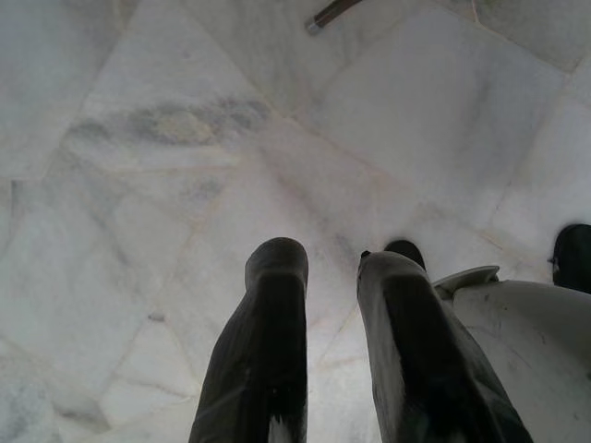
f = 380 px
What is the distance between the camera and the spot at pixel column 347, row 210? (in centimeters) ~62.1 cm.
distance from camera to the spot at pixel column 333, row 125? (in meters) ~0.622 m.
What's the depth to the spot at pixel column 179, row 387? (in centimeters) ~67.6 cm.
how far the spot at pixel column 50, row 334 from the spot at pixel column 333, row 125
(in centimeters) ~65.2 cm.
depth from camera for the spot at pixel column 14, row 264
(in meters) ~0.716 m.
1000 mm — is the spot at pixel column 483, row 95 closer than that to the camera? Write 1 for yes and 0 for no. 1
